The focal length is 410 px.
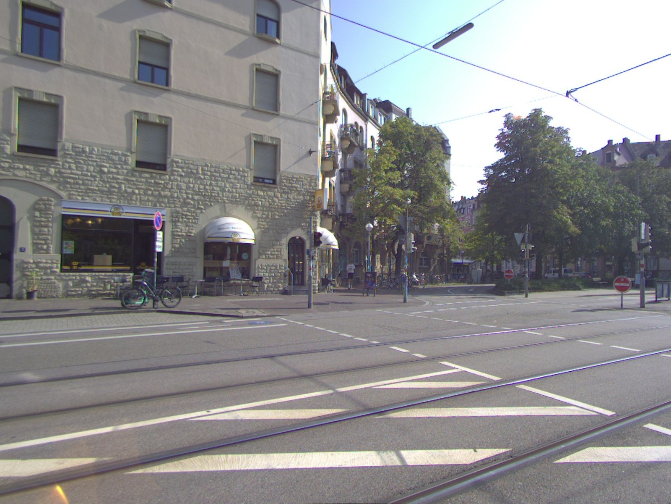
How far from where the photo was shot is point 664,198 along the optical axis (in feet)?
130

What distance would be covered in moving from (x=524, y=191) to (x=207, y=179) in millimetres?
23917

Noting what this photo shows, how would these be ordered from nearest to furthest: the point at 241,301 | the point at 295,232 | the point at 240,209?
the point at 241,301
the point at 240,209
the point at 295,232

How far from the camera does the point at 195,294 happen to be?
17521 mm

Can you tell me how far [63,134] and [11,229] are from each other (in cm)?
382

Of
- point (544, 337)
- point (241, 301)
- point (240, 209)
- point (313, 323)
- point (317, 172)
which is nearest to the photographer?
point (544, 337)

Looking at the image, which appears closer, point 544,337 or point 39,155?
point 544,337

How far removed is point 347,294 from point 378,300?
8.14 feet

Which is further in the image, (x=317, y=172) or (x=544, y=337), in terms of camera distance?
(x=317, y=172)

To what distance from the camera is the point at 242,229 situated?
18643mm

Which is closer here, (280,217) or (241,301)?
(241,301)

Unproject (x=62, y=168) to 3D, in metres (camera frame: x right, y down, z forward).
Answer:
(-10.30, -3.03, 16.13)

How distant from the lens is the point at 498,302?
17121mm

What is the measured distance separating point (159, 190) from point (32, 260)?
506 cm

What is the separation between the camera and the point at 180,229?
18181mm

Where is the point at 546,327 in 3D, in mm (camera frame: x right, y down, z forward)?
(5190, 1787, 9925)

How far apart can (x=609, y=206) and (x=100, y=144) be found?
35.0 m

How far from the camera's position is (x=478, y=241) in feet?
169

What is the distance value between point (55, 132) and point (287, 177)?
371 inches

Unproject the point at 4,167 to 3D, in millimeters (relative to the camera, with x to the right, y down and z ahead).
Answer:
(-11770, -2878, 15292)

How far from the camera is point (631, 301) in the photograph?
17219 millimetres

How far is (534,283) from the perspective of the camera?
92.7 feet

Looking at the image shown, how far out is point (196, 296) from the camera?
16.6 metres
